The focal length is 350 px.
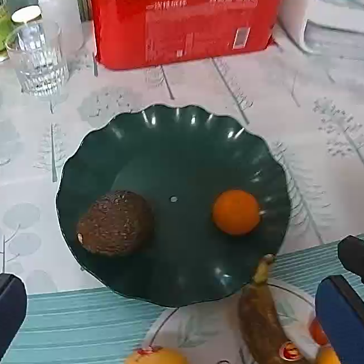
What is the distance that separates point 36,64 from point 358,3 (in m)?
0.504

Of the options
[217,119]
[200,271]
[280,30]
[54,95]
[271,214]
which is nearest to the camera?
[200,271]

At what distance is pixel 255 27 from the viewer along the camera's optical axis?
48.4 cm

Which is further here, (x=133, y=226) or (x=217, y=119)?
(x=217, y=119)

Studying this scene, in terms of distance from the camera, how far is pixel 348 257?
6.13 inches

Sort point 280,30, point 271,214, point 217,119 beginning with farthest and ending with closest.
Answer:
point 280,30 → point 217,119 → point 271,214

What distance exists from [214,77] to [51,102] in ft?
0.788

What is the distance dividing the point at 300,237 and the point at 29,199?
30.1 centimetres

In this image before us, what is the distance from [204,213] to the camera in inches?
14.06

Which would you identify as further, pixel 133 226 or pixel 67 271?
pixel 67 271

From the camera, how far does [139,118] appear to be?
40.7 centimetres

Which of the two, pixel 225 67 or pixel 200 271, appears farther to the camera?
pixel 225 67

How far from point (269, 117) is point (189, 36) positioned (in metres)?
0.164

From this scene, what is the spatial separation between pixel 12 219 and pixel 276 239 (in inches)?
11.03

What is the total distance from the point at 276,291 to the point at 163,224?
0.131 meters

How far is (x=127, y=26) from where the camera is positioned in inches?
16.56

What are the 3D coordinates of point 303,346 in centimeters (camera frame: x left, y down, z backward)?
(-11.6, 15.5, -28.6)

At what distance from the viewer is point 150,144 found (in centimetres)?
40.4

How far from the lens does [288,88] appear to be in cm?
49.1

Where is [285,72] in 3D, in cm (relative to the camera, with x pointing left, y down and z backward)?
(-16.5, -17.3, -51.3)

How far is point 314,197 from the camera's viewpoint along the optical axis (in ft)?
1.255

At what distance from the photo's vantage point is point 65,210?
1.088 ft

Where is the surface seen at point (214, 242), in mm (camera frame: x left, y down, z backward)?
(-32, 60, -339)
